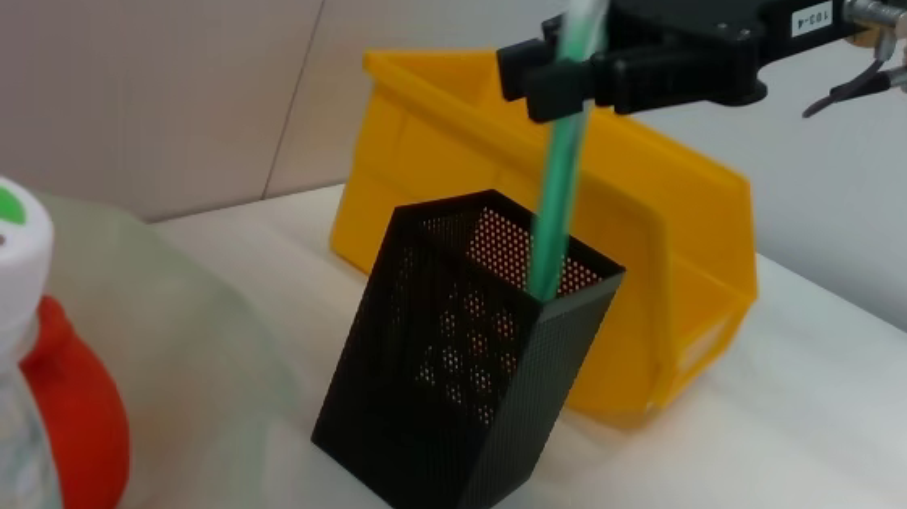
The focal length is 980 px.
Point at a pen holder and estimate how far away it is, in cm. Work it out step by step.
Pixel: (458, 365)
Edge pixels: (388, 503), (524, 208)
Span in the image = sqrt((524 - 388)**2 + (503 - 208)**2) = 325 px
True span ~ 13.1 cm
Distance = focal length * true span / span in the image = 980 * 13.1 / 325 = 39.5 cm
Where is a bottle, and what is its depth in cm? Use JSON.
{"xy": [29, 493], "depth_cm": 15.4}
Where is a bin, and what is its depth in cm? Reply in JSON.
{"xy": [644, 356], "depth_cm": 46.5}
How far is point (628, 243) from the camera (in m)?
0.456
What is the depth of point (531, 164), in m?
0.473
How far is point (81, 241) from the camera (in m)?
0.388
